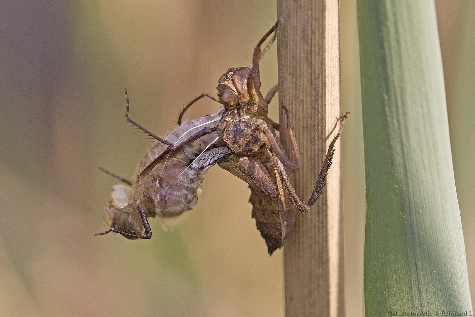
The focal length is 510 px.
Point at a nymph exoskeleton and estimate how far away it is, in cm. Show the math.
Position in the image: (263, 151)
Edges: (239, 69), (281, 245)
Size in the image = sqrt((281 - 239)**2 + (245 - 69)**2) = 181 px
Physical size ~ 2.2 cm
Distance from the camera = focal length * physical size / size in the image = 510 * 2.2 / 181 = 6.2 cm
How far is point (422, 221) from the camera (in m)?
0.04
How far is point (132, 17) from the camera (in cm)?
8.5
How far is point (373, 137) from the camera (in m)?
0.04
